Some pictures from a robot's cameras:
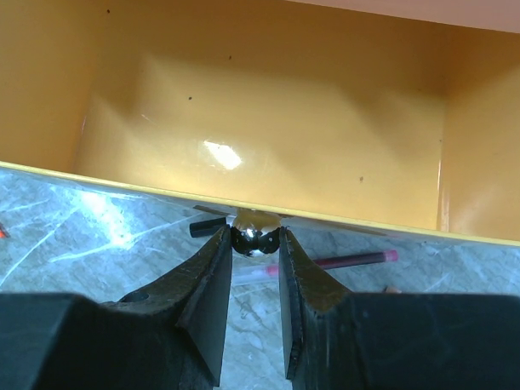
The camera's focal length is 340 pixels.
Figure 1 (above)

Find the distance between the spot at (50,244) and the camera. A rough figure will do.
27 centimetres
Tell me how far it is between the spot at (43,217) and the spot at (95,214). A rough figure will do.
4 centimetres
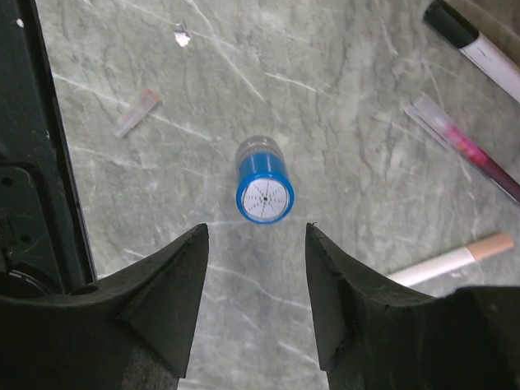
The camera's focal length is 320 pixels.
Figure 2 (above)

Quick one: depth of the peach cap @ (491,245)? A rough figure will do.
24 centimetres
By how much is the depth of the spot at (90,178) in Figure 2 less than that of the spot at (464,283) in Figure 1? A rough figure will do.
8 centimetres
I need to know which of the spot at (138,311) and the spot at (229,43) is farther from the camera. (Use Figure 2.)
the spot at (229,43)
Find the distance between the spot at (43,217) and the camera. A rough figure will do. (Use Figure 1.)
28 centimetres
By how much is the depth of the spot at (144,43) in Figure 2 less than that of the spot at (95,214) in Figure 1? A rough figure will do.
10 centimetres
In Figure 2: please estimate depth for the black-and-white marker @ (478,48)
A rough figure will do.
18 centimetres
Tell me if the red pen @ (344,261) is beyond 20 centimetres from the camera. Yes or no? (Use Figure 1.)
yes
